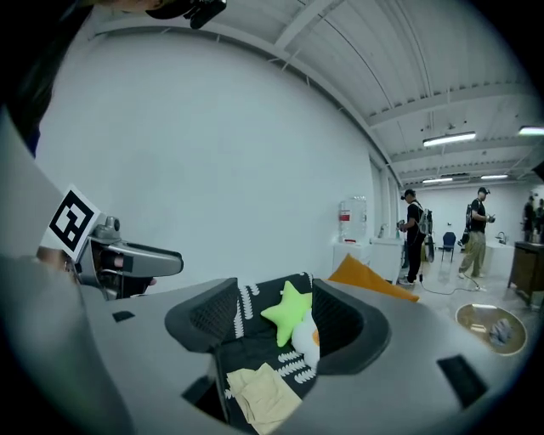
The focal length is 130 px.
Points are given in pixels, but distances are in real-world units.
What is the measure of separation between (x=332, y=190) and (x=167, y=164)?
53.02 inches

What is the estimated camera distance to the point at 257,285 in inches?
28.94

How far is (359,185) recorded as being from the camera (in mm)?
1609

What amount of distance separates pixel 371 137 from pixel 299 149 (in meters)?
2.326

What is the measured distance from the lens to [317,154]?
1113 millimetres

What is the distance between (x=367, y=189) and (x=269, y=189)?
1.894 meters

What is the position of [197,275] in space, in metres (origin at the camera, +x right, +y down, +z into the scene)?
(-0.394, 0.307, 0.584)

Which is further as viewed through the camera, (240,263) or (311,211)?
(311,211)

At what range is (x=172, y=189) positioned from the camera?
1.743ft

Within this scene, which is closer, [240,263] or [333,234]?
[240,263]

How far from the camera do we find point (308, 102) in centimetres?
111.6

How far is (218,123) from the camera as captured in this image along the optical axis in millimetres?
642

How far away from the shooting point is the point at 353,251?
102.8 centimetres

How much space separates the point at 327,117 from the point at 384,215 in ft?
10.545

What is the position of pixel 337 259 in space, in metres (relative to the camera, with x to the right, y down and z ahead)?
(0.649, 0.417, 1.150)

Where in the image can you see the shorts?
(262, 392)

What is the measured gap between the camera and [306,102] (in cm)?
110.0

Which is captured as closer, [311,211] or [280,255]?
[280,255]
